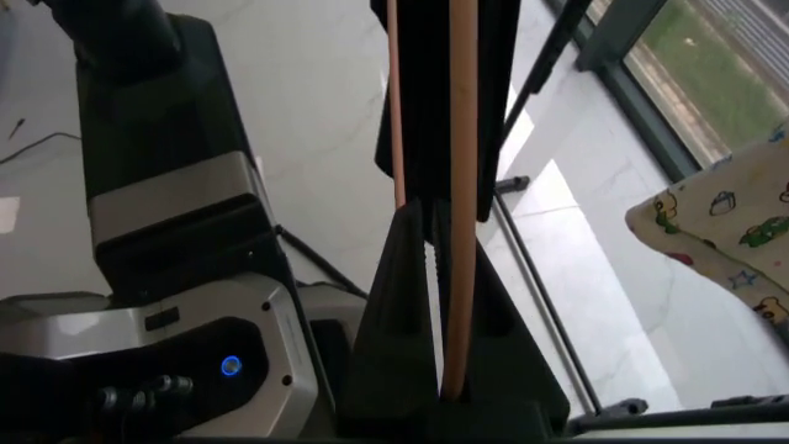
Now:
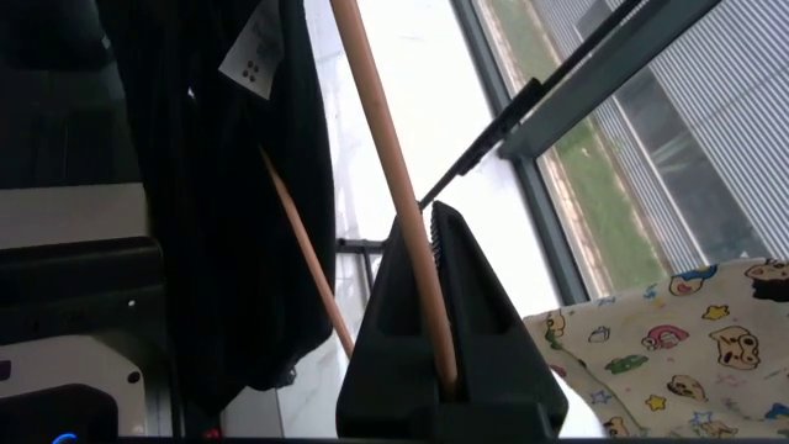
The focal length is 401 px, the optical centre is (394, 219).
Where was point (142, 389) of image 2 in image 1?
[274, 314]
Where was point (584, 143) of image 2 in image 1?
[685, 29]
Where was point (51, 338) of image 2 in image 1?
[200, 285]
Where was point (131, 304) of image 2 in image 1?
[250, 254]
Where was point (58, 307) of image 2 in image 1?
[200, 262]
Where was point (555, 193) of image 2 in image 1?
[660, 98]
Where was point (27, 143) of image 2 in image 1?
[149, 141]
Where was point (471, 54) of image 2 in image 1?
out of view
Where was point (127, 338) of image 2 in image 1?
[255, 279]
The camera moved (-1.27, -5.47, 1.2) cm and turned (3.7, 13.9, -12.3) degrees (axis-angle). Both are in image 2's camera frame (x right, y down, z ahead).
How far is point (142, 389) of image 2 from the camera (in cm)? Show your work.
Match in image 1: (274, 314)
Lens distortion: small
Without the rotation = (274, 314) rotated by (-3.7, -13.9, 12.3) degrees = (131, 312)
Disparity in y = 312 − 389 = -77 px
Pixels from centre = 312 − 219 = 93 px
Depth = (focal length × move down − pixels from centre × move ahead) / disparity = (401 × (-5.47) − 93 × 1.2) / (-77) = (-2193.47 − 111.6) / (-77) = -2305.07 / (-77) = 29.9 cm
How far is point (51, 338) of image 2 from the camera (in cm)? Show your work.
Match in image 1: (200, 285)
Lens distortion: too large to triangulate
Estimated depth ≈ 29.0 cm
